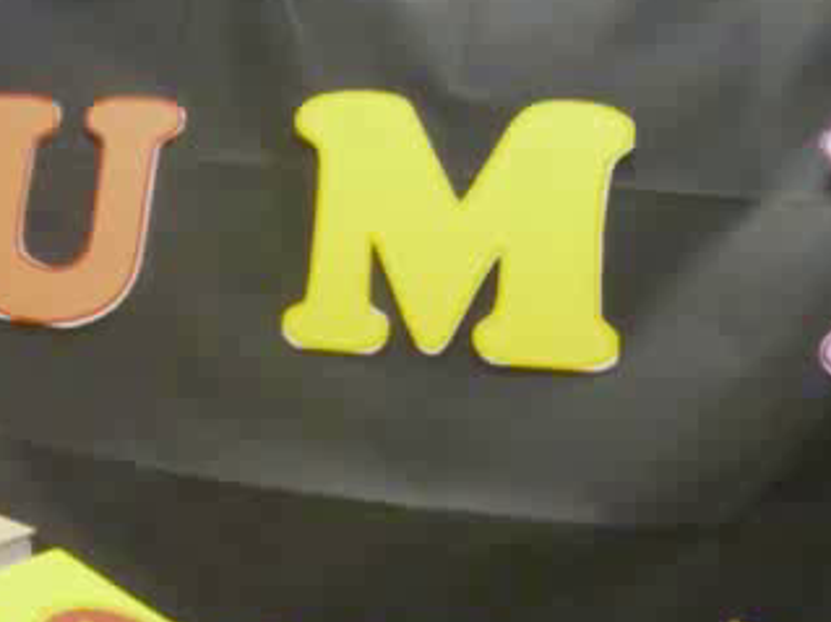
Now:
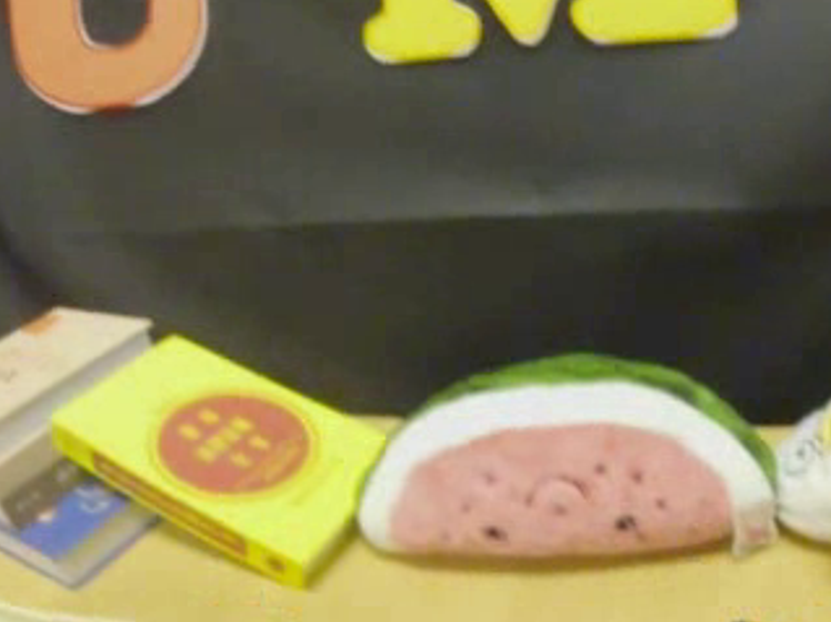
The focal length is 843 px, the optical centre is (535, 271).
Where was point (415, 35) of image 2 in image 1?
[329, 327]
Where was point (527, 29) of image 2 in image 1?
[430, 341]
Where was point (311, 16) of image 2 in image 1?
[237, 287]
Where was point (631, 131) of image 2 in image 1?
[506, 445]
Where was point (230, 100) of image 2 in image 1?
[144, 344]
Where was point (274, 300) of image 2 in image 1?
[146, 538]
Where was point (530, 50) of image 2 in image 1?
[428, 359]
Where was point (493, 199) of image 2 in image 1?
[369, 485]
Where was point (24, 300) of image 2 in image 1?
out of view
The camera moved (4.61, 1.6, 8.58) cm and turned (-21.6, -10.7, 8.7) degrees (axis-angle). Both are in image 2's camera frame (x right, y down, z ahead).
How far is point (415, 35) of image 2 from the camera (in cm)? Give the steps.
Same point in image 1: (329, 327)
Lens distortion: too large to triangulate
Depth: about 77.2 cm
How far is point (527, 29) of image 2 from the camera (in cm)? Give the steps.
Same point in image 1: (430, 341)
Lens distortion: too large to triangulate
Depth: about 75.1 cm
